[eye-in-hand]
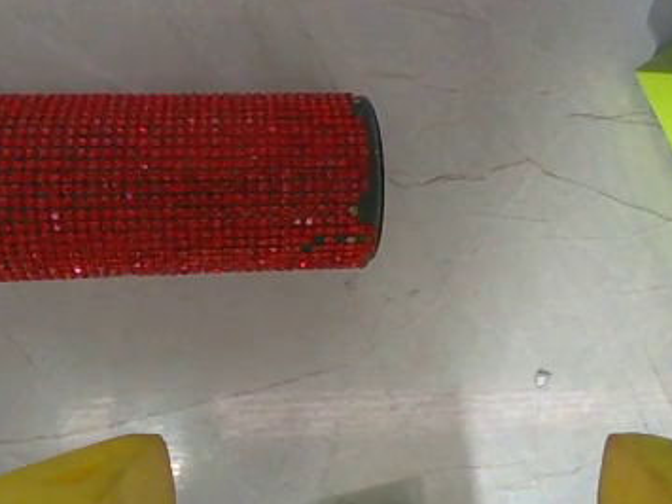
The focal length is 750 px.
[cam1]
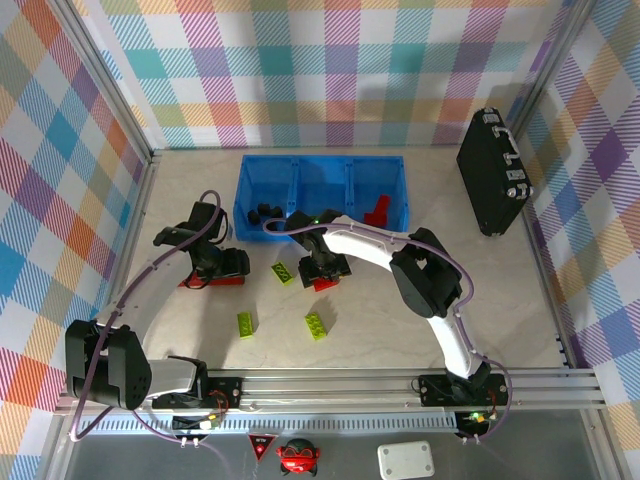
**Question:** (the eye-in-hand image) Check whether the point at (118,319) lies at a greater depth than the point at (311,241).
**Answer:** Yes.

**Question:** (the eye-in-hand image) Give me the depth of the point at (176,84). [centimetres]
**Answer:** 17.3 centimetres.

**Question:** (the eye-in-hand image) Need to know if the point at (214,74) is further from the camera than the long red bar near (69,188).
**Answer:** Yes.

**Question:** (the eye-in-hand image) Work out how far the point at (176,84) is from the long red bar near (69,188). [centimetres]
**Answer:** 4.4 centimetres.

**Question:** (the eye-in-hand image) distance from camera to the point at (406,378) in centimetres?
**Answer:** 20.0 centimetres.

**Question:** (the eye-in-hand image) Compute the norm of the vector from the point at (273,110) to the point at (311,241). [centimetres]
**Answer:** 2.7 centimetres.

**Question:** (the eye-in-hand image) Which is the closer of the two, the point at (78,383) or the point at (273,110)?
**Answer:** The point at (273,110).

